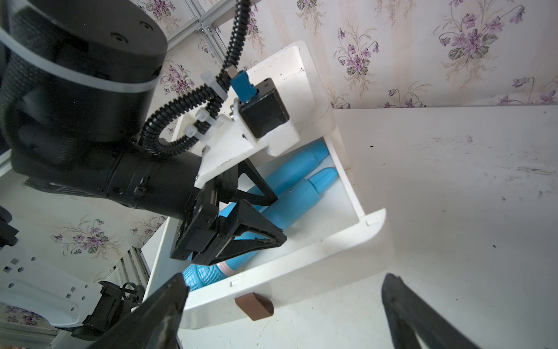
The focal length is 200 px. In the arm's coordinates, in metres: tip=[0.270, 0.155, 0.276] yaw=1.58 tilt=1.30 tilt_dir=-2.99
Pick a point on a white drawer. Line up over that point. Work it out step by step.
White drawer: pixel (338, 247)
Spot straight below the gripper: below the image
Offset right in the image: about 0.021 m
Offset up in the image: about 0.036 m
Image right, in the arm's axes = (cos(yaw), sin(yaw)) = (cos(1.58), sin(1.58)) = (-0.009, 1.000)
Image up, in the arm's axes = (-sin(yaw), cos(yaw)) = (-1.000, -0.009)
Move = offset right * image right + offset up * image up = 0.021 * (-0.009, 1.000) + 0.036 * (-1.000, -0.009) = (-0.036, 0.021) m
New position = tip + move = (0.270, 0.155) + (-0.036, 0.021) = (0.234, 0.176) m
Distance to move = sqrt((-0.036)^2 + 0.021^2) = 0.042 m
Lined up already (within 0.02 m)? 0.042 >= 0.02, so no
